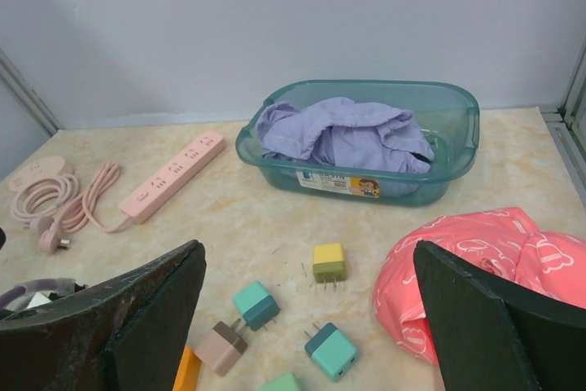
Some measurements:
### From the camera, which is not to the right of the other, the teal adapter located at (331, 349) or the brown adapter located at (220, 348)?
the brown adapter

### To swap the places of the brown adapter located at (220, 348) and the teal adapter located at (331, 349), which way in the image must the brown adapter located at (220, 348) move, left or right?
right

